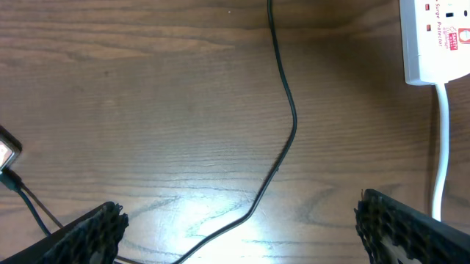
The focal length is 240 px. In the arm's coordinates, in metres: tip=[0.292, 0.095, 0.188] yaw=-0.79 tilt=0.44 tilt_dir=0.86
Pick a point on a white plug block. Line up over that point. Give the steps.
White plug block: at (435, 18)
Going straight down, the gripper lands at: (239, 161)
Gap right in the picture ≈ 0.210 m
Gap up in the picture ≈ 0.161 m
Picture right, in the arm's axes = (cos(yaw), sin(yaw)) = (cos(-0.79), sin(-0.79)) = (0.704, -0.710)
Picture up, in the arm's axes = (-sin(yaw), cos(yaw)) = (0.710, 0.704)
Move = gap right * picture right + gap up * picture up = 0.210 * (0.704, -0.710) + 0.161 * (0.710, 0.704) = (0.262, -0.036) m
Target = tip + move = (0.292, 0.095) + (0.262, -0.036) = (0.554, 0.059) m
Length of the move = sqrt(0.262^2 + (-0.036)^2) = 0.264 m
Lined up before moving (within 0.02 m)? 0.264 >= 0.02, so no
